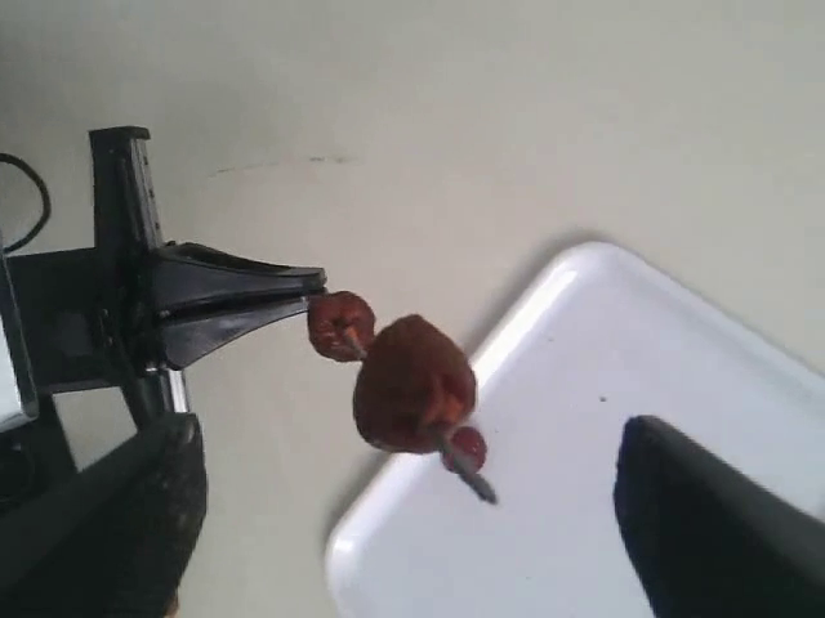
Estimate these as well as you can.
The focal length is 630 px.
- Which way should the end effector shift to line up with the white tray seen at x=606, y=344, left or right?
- For the white tray seen at x=606, y=344, it's right.
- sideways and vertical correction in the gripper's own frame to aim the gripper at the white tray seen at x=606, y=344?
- It's 10.9cm to the right and 7.9cm down in the gripper's frame.
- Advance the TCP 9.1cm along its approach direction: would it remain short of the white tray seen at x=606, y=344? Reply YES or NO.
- YES
